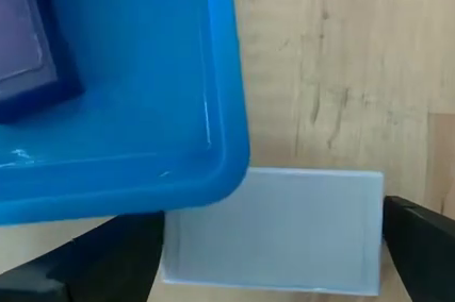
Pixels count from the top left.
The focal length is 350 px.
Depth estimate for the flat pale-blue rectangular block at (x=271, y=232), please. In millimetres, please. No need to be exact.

Looks like 100 millimeters.

